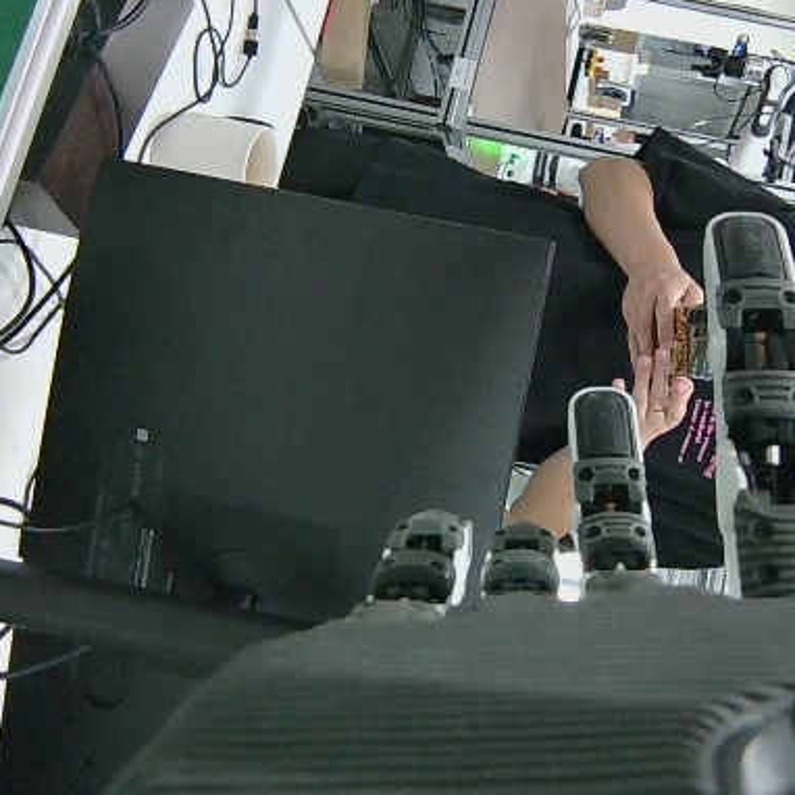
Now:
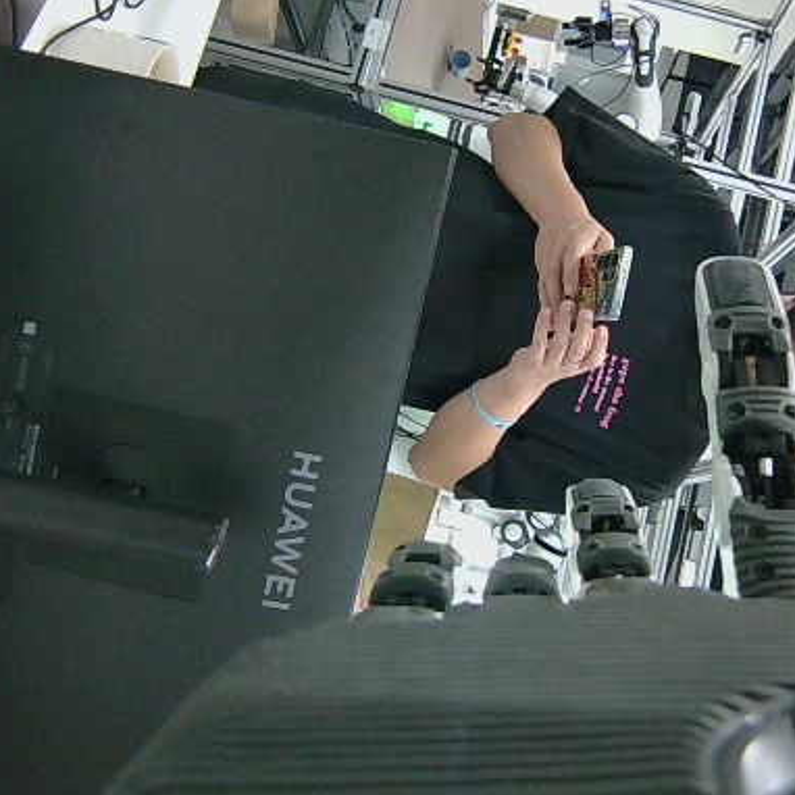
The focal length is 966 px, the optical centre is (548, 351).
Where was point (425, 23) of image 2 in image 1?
[510, 57]
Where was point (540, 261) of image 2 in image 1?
[628, 312]
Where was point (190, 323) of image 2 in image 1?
[295, 426]
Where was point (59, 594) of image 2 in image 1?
[176, 695]
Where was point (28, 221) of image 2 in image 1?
[137, 329]
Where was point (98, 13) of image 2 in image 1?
[198, 98]
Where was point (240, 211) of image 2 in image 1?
[341, 312]
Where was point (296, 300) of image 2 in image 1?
[399, 400]
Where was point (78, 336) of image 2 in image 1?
[187, 441]
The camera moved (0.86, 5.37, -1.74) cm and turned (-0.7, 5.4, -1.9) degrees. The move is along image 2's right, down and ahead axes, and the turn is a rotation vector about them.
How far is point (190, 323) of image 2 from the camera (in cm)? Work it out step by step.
In image 1: (295, 426)
Lens distortion: small
With the camera's turn undone = (295, 426) rotated by (0.7, -5.4, 1.9) degrees = (193, 406)
Parallax in y = 406 - 323 = 83 px
Pixels from centre = 406 - 351 = 55 px
Depth = (focal length * move down - pixels from centre * move ahead) / parallax = (966 * 5.37 - 55 * (-1.74)) / 83 = (5187.42 - (-95.7)) / 83 = 5283.12 / 83 = 63.7 cm
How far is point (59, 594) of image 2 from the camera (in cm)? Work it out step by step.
In image 1: (176, 695)
Lens distortion: small
With the camera's turn undone = (176, 695) rotated by (0.7, -5.4, 1.9) degrees = (57, 682)
Parallax in y = 682 - 594 = 88 px
Pixels from centre = 682 - 351 = 331 px
Depth = (focal length * move down - pixels from centre * move ahead) / parallax = (966 * 5.37 - 331 * (-1.74)) / 88 = (5187.42 - (-575.94)) / 88 = 5763.36 / 88 = 65.5 cm
